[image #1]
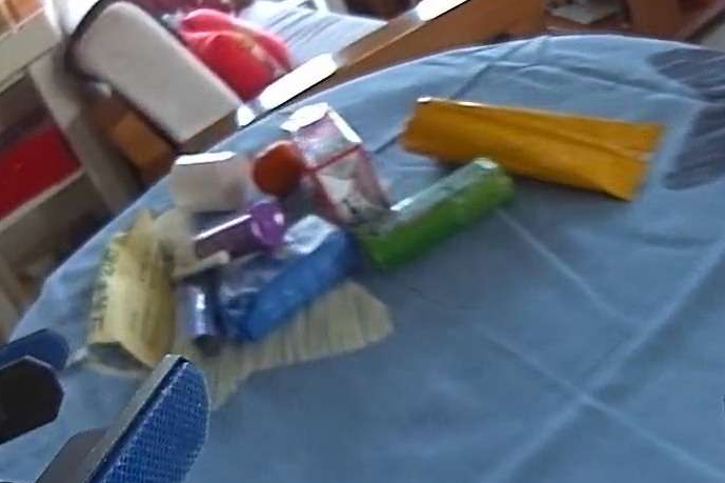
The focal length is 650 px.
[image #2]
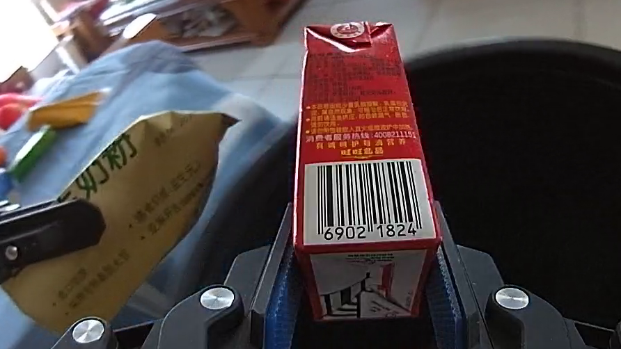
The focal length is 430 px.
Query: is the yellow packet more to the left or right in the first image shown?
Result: right
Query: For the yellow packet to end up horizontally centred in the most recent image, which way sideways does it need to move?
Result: right
